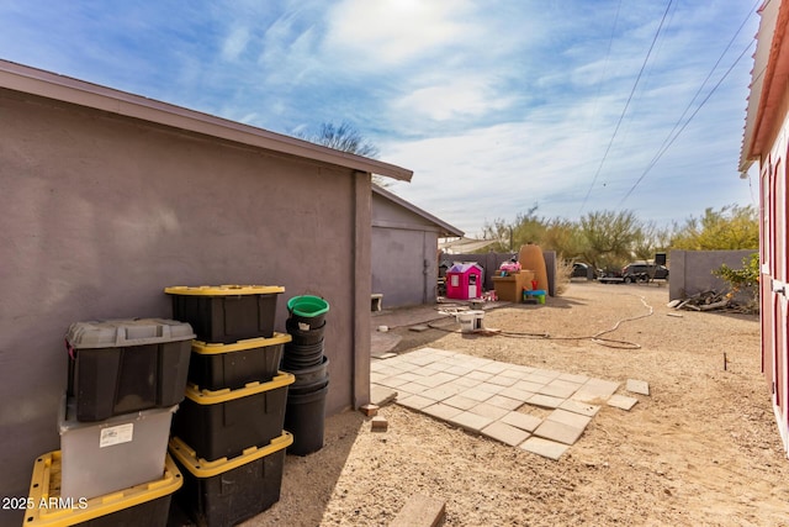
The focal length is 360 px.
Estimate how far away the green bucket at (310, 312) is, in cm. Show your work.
Opposite edges: (286, 308), (329, 308)
Physical size ≈ 36.6 cm
Size in the image = 329 − 286 = 43 px
Distance = focal length × physical size / size in the image = 360 × 36.6 / 43 = 306.4 cm
